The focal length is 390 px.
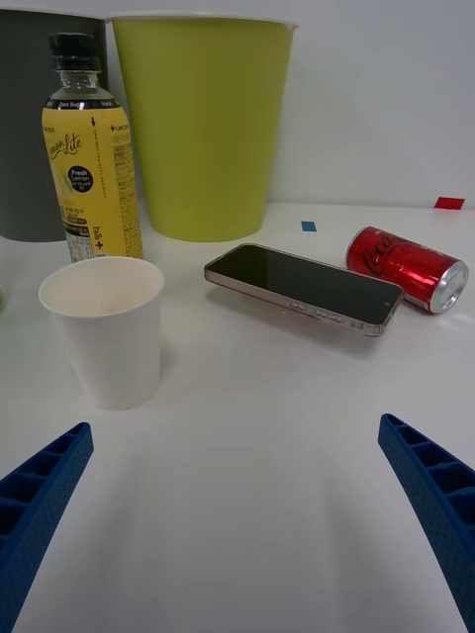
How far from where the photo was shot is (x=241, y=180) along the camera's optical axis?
45.9 centimetres

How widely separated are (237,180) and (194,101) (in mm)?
97

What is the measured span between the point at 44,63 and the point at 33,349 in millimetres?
275

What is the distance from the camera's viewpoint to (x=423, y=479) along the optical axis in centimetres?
10.8

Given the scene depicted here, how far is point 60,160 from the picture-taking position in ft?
0.933

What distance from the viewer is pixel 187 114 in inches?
15.65

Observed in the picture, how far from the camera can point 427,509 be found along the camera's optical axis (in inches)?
4.15

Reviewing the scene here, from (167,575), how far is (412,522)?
0.125m

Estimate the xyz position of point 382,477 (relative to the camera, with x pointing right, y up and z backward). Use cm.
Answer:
(8.4, -9.2, -22.2)

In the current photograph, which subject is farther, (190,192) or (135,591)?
(190,192)

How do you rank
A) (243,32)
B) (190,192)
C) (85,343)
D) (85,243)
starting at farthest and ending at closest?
(190,192) → (243,32) → (85,243) → (85,343)

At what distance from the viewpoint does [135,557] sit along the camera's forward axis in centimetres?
18.2

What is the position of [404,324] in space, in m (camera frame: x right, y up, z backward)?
(0.152, -0.007, -0.350)

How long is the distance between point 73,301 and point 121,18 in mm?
301

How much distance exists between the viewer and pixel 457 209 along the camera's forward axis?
637 mm

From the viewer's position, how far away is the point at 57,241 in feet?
1.564

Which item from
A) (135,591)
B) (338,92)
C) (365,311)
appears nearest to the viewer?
(135,591)

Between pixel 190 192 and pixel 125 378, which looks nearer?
pixel 125 378

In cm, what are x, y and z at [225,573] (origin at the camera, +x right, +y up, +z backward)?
(-0.5, -11.8, -17.8)

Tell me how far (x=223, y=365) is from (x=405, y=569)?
0.552 ft

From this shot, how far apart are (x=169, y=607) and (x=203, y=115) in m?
0.407

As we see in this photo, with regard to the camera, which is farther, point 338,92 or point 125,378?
point 338,92

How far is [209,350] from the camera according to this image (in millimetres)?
312
